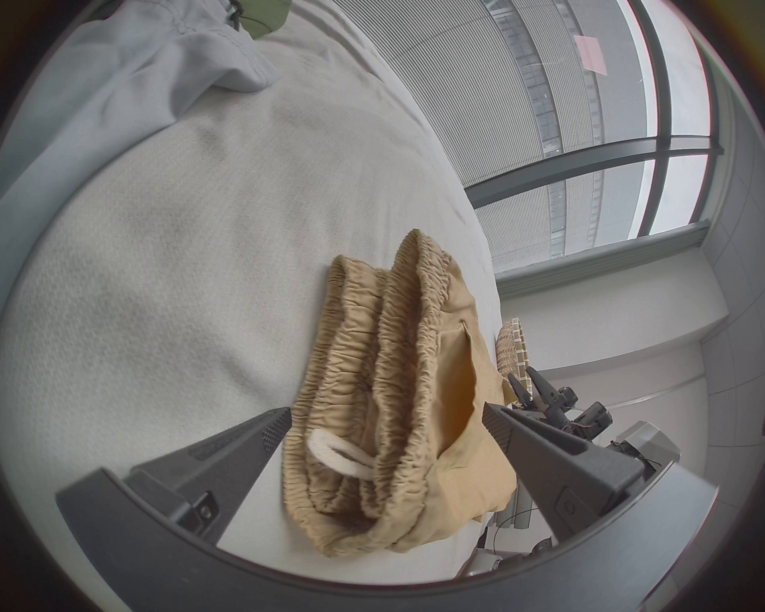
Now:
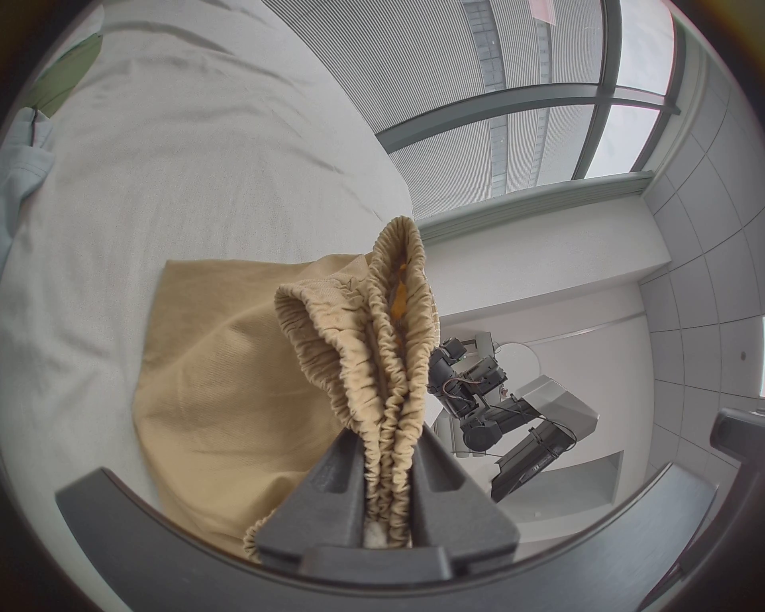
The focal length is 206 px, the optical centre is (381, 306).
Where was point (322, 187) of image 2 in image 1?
[459, 236]
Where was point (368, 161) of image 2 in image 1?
[470, 216]
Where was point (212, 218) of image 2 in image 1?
hidden
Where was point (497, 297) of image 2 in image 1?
[565, 359]
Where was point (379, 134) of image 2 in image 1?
[465, 191]
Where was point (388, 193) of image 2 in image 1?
[482, 248]
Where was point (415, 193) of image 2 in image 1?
[492, 249]
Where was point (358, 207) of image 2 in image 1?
[475, 259]
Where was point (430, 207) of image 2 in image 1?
[504, 264]
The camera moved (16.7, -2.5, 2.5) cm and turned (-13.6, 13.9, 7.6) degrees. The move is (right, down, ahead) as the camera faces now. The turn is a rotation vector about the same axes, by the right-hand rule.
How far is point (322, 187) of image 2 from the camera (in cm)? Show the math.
In image 1: (459, 236)
Lens distortion: too large to triangulate
Depth ≈ 38.2 cm
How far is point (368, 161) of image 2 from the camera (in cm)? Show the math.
In image 1: (470, 216)
Lens distortion: too large to triangulate
Depth ≈ 68.0 cm
